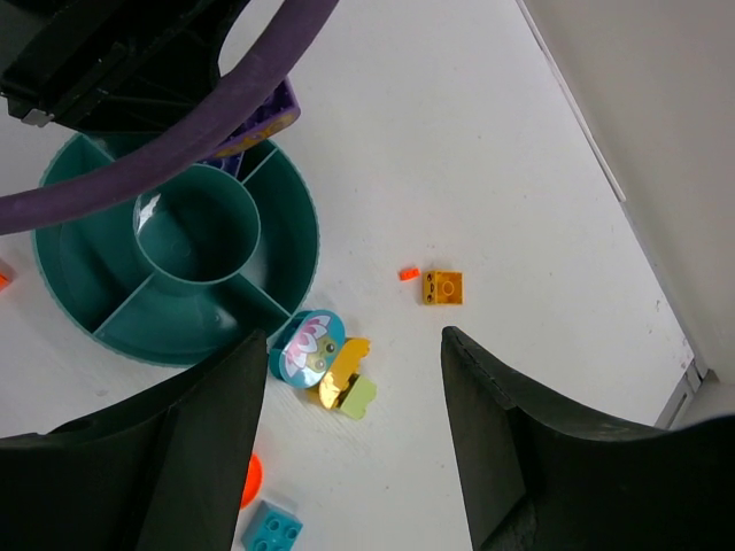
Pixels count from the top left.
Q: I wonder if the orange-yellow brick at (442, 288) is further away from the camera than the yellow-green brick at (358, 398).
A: Yes.
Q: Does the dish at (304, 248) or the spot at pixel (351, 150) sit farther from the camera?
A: spot at pixel (351, 150)
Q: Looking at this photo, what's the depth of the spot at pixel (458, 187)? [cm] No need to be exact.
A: 46
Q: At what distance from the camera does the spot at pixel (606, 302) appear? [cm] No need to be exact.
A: 56
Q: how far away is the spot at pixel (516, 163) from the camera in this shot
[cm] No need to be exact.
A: 51
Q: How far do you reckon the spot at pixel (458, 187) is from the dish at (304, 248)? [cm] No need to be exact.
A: 23
